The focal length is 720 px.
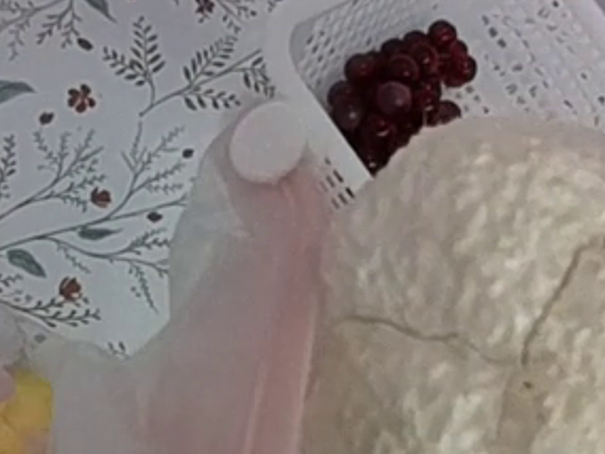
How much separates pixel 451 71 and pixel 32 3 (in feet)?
0.88

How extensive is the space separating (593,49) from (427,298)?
1.503ft

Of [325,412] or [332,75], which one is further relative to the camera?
[332,75]

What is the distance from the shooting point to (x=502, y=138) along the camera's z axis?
85 mm

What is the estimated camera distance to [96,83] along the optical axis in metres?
0.40

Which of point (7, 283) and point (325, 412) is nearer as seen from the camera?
point (325, 412)

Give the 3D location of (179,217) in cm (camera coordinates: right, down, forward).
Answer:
(-6.8, -0.6, 39.6)

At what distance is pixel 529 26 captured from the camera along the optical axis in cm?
49.1

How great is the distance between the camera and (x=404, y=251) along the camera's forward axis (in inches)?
3.41

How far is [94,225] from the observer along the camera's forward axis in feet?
1.23

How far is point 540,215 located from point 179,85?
365mm

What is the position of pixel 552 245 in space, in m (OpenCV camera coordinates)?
(0.028, 0.002, 0.079)

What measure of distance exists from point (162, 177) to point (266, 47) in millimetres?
107

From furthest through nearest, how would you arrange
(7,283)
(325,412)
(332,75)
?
(332,75) > (7,283) > (325,412)

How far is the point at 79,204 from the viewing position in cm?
37.4

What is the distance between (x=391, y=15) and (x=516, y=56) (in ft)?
0.43

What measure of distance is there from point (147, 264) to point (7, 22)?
166mm

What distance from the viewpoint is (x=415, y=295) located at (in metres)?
0.09

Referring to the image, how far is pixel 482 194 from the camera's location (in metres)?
0.08

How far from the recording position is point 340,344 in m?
0.09

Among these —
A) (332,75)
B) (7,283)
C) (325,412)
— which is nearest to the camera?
(325,412)

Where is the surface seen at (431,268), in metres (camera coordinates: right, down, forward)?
(0.015, 0.005, 0.084)

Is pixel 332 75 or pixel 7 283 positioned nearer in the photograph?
pixel 7 283
